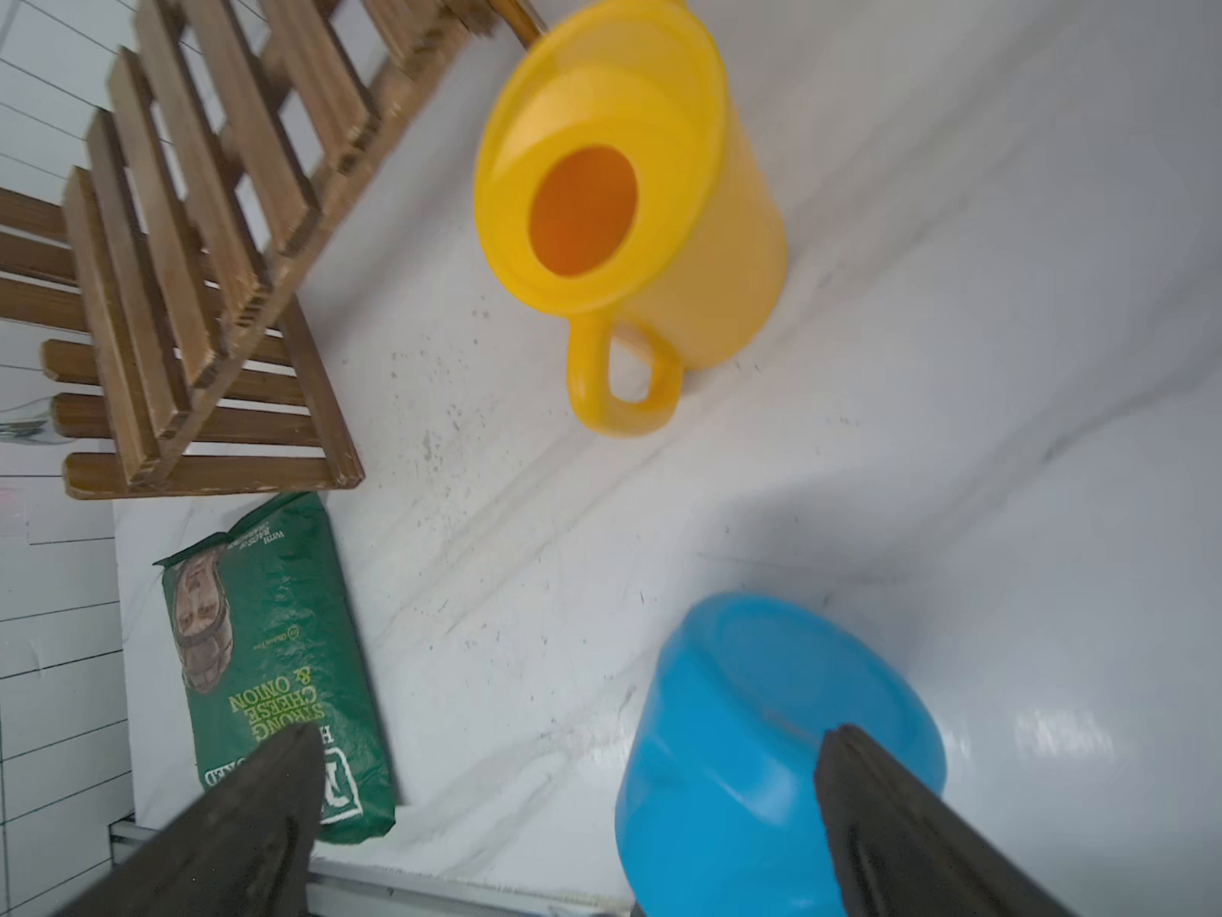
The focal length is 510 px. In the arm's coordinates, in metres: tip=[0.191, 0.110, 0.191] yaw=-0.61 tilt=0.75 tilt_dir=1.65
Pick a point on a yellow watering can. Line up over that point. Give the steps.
Yellow watering can: pixel (635, 93)
Going straight down, the gripper lands at: (719, 636)
Gap right in the image ≈ -0.008 m
Gap up in the image ≈ 0.159 m
Image right, in the arm's axes = (cos(yaw), sin(yaw)) = (cos(-0.61), sin(-0.61)) = (0.820, -0.573)
Image up, in the arm's axes = (-sin(yaw), cos(yaw)) = (0.573, 0.820)
Move = gap right * image right + gap up * image up = -0.008 * (0.820, -0.573) + 0.159 * (0.573, 0.820) = (0.085, 0.135) m
Target = tip + move = (0.191, 0.110) + (0.085, 0.135) = (0.276, 0.245) m
Distance to move = sqrt(0.085^2 + 0.135^2) = 0.160 m
Lined up before the move (within 0.02 m)? 0.160 >= 0.02, so no
